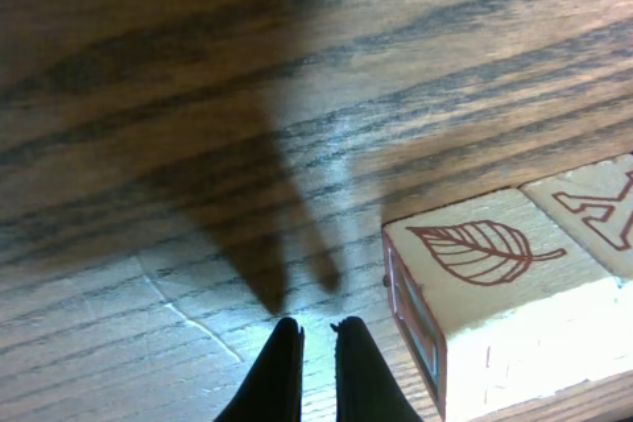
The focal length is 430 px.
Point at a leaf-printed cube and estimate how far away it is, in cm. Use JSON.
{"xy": [501, 293], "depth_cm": 7.2}
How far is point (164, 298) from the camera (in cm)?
8.7
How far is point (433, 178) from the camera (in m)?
0.086
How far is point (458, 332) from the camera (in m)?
0.068
